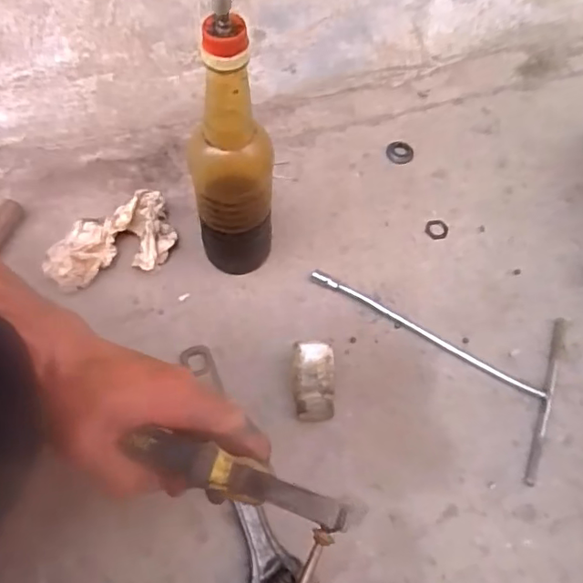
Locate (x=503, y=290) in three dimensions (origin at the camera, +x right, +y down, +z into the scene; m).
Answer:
(0.232, -0.001, 0.619)

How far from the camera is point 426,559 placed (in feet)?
1.619

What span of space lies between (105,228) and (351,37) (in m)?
0.415

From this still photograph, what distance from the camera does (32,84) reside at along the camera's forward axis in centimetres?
68.1

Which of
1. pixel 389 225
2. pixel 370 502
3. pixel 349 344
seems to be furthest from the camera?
pixel 389 225

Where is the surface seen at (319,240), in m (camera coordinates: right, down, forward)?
(0.032, -0.059, 0.644)

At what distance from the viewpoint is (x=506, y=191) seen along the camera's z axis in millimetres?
687

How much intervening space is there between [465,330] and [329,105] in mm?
342

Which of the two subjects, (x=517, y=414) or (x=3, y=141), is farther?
(x=3, y=141)

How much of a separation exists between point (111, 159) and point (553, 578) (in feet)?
2.114

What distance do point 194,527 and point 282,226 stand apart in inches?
13.46

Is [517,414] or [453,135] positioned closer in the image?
[517,414]

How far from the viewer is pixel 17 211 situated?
24.83 inches

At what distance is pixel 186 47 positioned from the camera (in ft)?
2.359

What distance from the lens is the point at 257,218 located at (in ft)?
1.746

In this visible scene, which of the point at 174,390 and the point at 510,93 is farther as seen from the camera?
the point at 510,93

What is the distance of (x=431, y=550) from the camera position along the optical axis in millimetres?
497

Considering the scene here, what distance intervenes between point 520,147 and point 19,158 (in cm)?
62.9

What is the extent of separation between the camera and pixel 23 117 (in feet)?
2.228

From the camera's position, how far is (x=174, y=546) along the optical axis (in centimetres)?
48.5

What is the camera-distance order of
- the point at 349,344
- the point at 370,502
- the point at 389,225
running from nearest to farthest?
the point at 370,502, the point at 349,344, the point at 389,225

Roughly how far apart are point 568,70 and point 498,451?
547mm

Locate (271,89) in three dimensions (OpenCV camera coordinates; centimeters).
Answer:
(-2.8, -26.4, 72.9)
